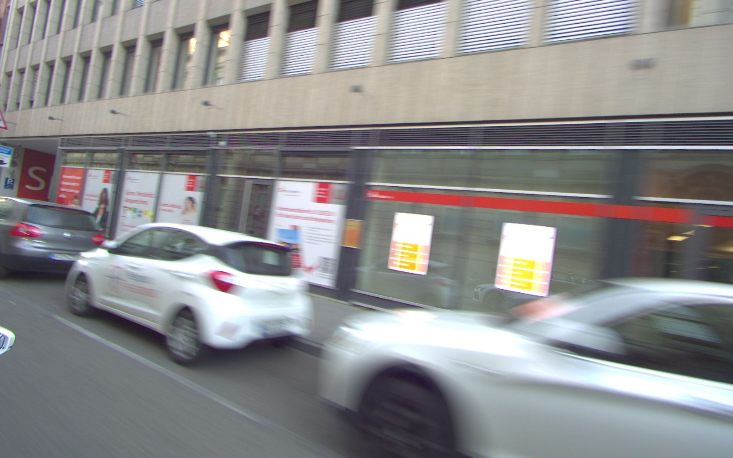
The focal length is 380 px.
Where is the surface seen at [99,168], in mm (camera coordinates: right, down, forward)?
(-12458, -3145, 17468)

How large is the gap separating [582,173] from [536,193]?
3.68 feet

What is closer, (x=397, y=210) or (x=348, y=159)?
(x=397, y=210)

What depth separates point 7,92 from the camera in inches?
806

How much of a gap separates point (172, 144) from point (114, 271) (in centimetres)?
877

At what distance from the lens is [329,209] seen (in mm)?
9043

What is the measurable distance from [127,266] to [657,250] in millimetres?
21760

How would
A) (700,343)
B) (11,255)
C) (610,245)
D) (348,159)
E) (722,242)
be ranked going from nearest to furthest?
(700,343) < (610,245) < (11,255) < (348,159) < (722,242)

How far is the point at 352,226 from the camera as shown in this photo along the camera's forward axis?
28.3 feet

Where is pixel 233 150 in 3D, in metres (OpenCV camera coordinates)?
(-4.06, -2.59, 11.37)

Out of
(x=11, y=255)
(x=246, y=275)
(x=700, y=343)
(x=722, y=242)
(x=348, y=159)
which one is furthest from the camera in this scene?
(x=722, y=242)

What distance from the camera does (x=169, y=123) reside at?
1243 centimetres

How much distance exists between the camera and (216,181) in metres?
11.2

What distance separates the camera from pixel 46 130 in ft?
55.9

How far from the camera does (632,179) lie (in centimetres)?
611

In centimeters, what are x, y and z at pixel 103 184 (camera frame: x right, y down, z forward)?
(-1007, -200, 1434)

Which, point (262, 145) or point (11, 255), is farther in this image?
point (262, 145)

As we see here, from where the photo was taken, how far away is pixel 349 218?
8693 mm

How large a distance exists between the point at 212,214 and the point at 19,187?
18727 mm

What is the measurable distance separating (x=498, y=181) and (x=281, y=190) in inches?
210

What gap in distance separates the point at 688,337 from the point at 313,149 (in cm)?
783

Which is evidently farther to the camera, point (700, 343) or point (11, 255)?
point (11, 255)

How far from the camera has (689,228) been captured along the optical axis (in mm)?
5657
